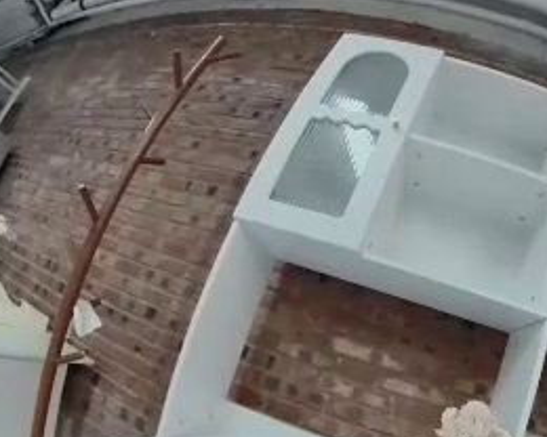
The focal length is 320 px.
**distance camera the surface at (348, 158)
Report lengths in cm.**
74.6 centimeters

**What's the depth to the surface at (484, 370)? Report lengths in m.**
0.666 meters

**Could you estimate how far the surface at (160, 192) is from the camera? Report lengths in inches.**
54.4 inches

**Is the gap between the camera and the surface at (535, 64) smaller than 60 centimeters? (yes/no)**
no

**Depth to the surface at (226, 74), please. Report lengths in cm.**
160.2 centimeters

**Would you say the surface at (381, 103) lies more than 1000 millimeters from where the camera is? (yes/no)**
no

